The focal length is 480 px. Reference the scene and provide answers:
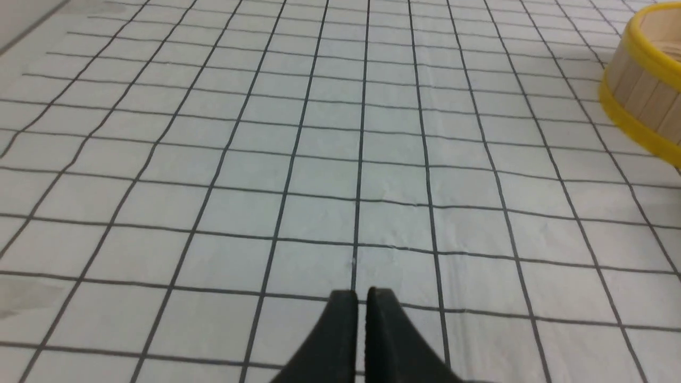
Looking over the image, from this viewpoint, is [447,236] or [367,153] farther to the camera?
[367,153]

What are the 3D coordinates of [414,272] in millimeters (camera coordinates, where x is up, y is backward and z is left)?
(-43, -276, -41)

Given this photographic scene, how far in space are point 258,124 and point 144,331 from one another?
0.18m

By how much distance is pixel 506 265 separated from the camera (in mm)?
284

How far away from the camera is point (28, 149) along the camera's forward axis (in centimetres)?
33.6

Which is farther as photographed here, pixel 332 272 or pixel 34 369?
pixel 332 272

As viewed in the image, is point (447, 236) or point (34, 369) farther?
point (447, 236)

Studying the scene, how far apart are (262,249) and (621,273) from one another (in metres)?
0.21

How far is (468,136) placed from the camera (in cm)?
38.0

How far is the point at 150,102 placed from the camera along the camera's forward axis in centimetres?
38.7

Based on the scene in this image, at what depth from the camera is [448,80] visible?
447mm

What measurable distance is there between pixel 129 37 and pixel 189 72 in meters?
0.09

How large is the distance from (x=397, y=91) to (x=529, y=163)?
0.432 ft

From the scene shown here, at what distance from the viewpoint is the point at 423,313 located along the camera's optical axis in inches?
10.09

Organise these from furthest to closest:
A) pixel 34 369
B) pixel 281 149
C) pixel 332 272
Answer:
pixel 281 149
pixel 332 272
pixel 34 369

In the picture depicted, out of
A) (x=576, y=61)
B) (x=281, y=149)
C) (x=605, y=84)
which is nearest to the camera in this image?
(x=281, y=149)

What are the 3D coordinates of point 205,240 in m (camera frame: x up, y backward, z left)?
(-0.025, -0.285, 0.081)

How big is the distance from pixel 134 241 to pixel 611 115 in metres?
0.39

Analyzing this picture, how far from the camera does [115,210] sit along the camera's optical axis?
0.30 meters

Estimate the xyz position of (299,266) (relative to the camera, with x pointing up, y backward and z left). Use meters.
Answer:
(-0.040, -0.274, 0.025)

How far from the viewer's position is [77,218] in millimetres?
291

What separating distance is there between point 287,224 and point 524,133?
0.21 m

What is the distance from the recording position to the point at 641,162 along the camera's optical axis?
37.0 centimetres
